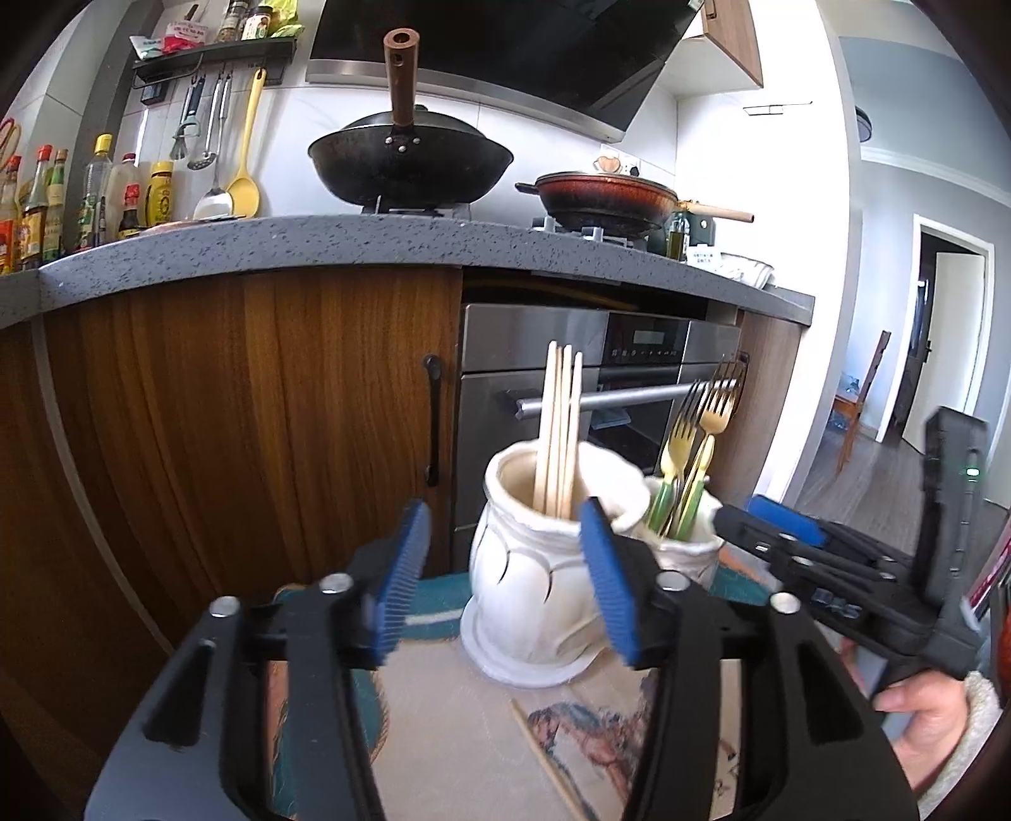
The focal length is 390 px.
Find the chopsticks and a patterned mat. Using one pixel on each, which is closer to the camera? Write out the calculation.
Chopsticks: pixel (560, 430), depth ≈ 22.3 cm
Patterned mat: pixel (443, 727), depth ≈ 18.4 cm
Comparison: 18.4 < 22.3
Closer: patterned mat
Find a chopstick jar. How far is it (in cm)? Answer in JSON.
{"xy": [538, 569], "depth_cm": 17.2}
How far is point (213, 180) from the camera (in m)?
0.550
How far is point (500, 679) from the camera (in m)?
0.209
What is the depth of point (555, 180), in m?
0.696
